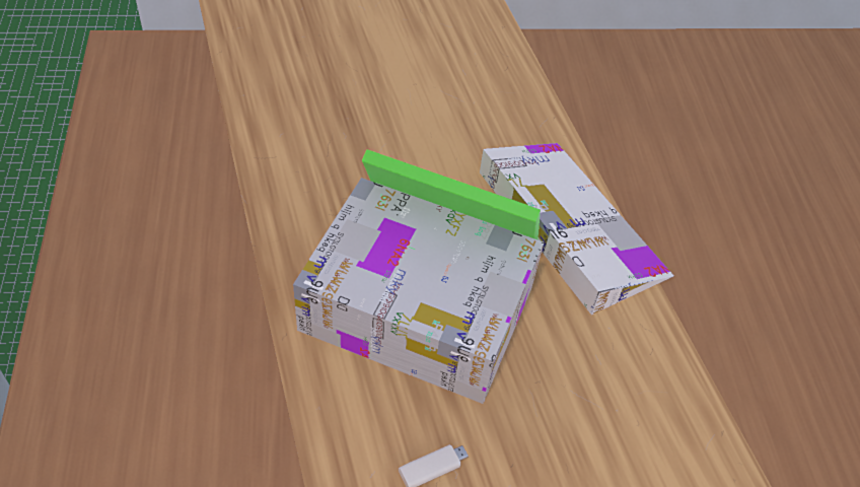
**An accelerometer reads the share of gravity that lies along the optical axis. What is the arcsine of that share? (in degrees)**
51

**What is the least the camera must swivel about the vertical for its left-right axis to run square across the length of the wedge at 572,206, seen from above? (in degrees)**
34

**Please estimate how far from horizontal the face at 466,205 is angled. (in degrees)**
67

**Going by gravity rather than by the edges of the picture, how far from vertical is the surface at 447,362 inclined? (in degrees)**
0

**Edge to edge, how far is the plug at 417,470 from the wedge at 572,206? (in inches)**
5.4

